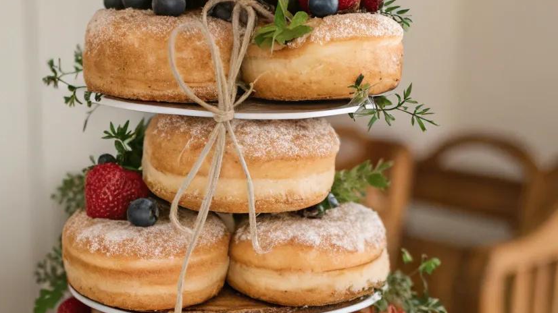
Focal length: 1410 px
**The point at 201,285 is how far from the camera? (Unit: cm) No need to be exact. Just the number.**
67

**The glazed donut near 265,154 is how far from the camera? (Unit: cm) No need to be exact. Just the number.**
67

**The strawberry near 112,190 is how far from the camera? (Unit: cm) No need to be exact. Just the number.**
70

